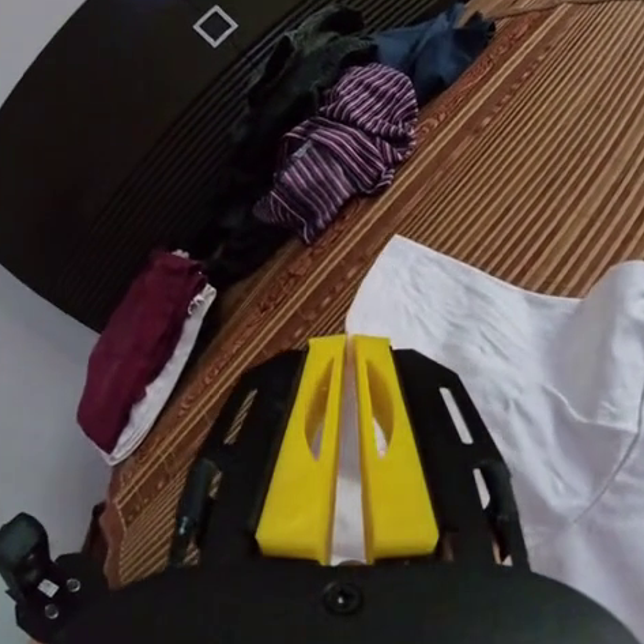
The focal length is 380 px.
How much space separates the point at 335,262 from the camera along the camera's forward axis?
503mm

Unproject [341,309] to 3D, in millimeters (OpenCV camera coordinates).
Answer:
(23, -14, 451)

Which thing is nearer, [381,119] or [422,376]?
[422,376]

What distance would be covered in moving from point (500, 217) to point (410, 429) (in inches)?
13.08

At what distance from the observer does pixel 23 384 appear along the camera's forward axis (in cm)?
122.1

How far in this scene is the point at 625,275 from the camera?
0.204m

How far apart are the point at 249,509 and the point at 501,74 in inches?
24.47

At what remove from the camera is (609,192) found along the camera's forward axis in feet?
0.869

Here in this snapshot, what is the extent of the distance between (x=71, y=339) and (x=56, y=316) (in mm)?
99

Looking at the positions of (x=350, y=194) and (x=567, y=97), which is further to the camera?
(x=350, y=194)

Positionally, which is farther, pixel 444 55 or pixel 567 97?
pixel 444 55

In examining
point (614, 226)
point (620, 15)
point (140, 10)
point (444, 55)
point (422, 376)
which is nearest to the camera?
point (422, 376)

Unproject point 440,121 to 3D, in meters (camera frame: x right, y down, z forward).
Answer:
(0.174, -0.294, 0.499)

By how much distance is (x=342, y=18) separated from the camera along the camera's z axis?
62.0 centimetres

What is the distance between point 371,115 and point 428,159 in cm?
13.7

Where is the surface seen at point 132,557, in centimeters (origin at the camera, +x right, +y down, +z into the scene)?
(-29.3, 36.4, 49.2)

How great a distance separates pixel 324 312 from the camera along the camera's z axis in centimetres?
46.9

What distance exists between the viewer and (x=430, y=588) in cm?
4.7

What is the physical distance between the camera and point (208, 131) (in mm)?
891

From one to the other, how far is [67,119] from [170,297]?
0.647 meters

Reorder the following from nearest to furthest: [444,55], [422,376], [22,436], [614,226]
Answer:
[422,376], [614,226], [444,55], [22,436]

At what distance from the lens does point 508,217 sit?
1.104ft

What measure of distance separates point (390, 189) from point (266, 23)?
69.8 cm
